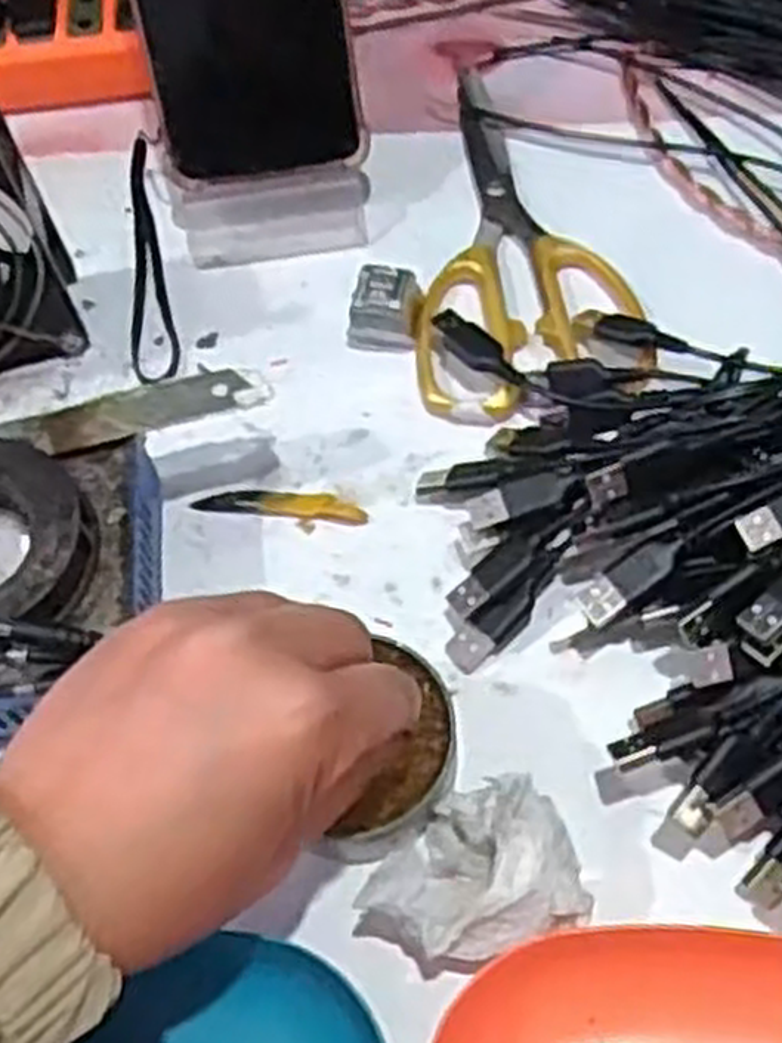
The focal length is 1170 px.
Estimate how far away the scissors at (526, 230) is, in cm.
47.3
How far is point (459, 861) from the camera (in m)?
0.318
